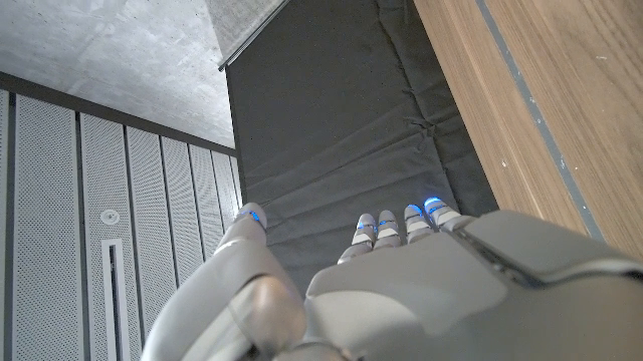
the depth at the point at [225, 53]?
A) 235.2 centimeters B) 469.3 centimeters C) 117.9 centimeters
C
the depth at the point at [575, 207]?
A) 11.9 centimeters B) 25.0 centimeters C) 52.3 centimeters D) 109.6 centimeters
B
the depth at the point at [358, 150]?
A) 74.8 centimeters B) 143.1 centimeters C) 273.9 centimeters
A
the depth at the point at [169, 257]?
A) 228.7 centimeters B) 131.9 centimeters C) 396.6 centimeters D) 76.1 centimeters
B
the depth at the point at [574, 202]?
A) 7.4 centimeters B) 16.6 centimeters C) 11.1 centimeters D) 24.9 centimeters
D
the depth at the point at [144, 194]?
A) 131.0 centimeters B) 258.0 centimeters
A
